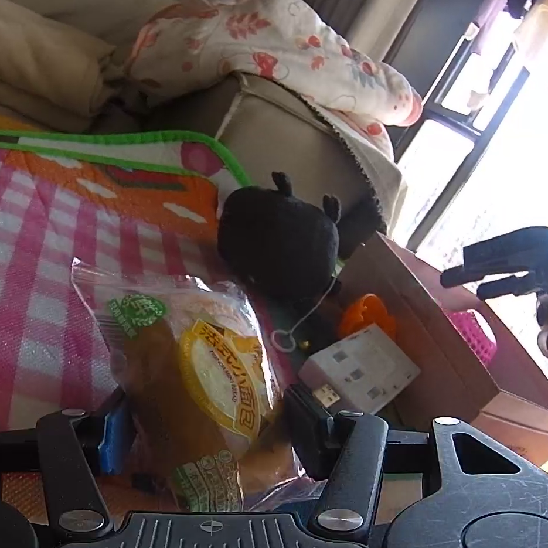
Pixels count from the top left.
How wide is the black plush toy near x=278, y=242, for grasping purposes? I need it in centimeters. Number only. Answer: 8.5
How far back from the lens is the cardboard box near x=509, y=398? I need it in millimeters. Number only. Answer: 212
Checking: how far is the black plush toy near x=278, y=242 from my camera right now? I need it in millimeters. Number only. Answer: 278
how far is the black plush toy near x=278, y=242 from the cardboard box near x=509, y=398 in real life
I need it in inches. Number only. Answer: 7.0
